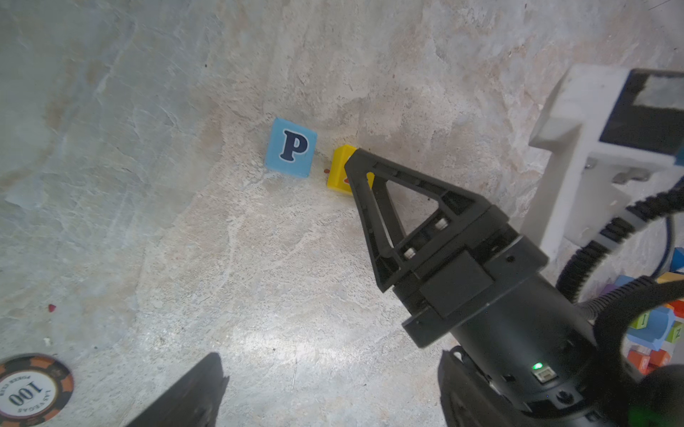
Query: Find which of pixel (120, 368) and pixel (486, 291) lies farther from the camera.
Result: pixel (120, 368)
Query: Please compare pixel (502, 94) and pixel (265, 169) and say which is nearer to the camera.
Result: pixel (265, 169)
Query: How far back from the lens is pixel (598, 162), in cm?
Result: 11.1
